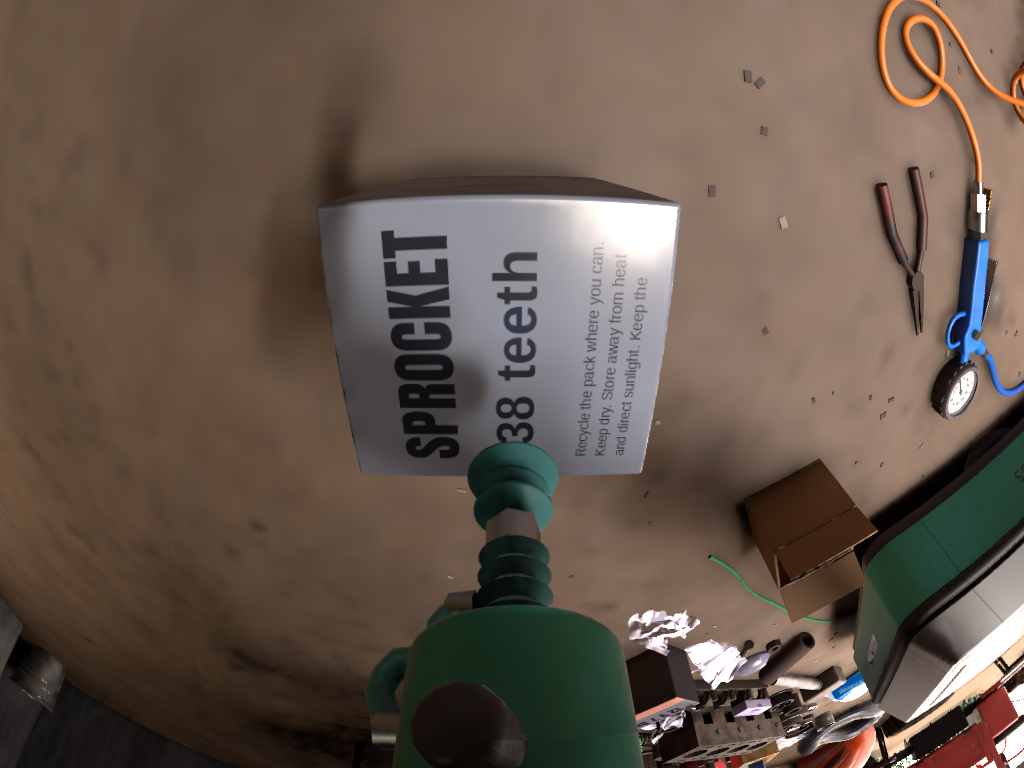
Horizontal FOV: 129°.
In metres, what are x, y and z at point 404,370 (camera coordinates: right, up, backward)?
(-0.042, 0.005, -0.173)

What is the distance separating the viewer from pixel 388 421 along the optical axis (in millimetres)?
185

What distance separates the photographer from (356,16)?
9.05 inches

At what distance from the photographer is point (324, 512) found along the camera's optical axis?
44.2 centimetres

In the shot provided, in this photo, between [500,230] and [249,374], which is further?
[249,374]

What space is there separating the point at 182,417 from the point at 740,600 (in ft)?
2.43

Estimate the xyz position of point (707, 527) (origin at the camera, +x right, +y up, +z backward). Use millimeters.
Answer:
(220, -161, -460)

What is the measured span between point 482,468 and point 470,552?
389mm

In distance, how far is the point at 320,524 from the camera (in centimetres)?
45.2

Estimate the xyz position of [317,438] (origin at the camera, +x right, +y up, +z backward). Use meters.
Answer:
(-0.182, -0.051, -0.396)

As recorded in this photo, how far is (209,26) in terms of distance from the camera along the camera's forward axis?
0.712ft

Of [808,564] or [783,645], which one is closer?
[808,564]

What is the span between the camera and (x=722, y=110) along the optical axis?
0.26 metres

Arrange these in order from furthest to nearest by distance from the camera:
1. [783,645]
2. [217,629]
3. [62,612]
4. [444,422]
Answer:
1. [62,612]
2. [783,645]
3. [217,629]
4. [444,422]

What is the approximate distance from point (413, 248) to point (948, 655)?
671mm

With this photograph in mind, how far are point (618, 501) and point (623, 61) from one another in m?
0.39

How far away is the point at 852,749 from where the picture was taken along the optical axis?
3.940 ft

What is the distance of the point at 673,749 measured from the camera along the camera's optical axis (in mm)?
714

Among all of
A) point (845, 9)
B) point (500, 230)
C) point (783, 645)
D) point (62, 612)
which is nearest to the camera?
point (500, 230)

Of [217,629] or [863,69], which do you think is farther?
[217,629]

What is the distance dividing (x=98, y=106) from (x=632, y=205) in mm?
464

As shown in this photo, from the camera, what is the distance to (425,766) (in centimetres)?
4.4

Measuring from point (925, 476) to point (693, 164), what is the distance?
1.866 ft
